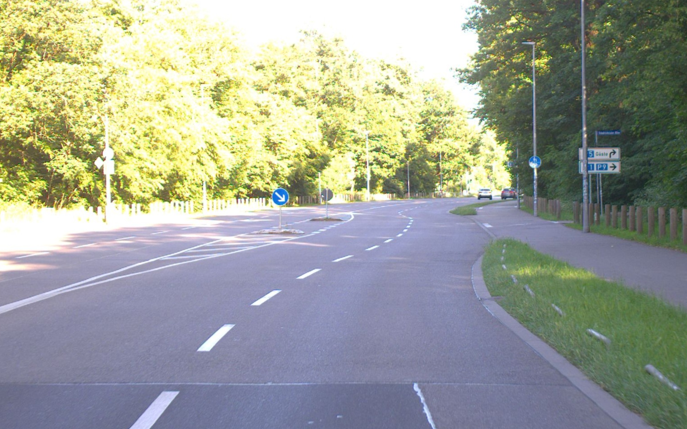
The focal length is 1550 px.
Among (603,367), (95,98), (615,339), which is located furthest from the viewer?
(95,98)

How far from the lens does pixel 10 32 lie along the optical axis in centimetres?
6975

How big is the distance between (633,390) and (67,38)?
62.8 m

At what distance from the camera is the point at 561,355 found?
14440 millimetres

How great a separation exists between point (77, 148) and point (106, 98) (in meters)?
4.14

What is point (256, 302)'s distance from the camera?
20.8m

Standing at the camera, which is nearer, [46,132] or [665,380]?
[665,380]

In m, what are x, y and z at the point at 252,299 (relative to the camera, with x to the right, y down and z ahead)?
(-1.28, 1.19, 21.68)

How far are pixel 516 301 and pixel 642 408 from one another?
32.6 ft

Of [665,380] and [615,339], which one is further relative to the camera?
[615,339]

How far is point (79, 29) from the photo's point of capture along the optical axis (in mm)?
75792

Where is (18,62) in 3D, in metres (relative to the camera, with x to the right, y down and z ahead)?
(-15.85, -7.36, 75.62)

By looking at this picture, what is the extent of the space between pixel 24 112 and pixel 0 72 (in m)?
9.67

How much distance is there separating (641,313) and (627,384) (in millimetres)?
4701

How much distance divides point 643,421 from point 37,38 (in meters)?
65.4

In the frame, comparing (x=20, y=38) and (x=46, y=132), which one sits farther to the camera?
(x=46, y=132)

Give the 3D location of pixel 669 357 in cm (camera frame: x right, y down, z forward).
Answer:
(269, 118, 1272)

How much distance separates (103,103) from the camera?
3003 inches

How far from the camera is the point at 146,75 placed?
74228 millimetres

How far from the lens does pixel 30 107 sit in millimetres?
68177

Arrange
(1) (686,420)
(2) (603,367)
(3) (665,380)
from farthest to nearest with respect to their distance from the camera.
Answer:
(2) (603,367), (3) (665,380), (1) (686,420)

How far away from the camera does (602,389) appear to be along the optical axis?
12.0 metres

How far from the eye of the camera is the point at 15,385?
12135mm
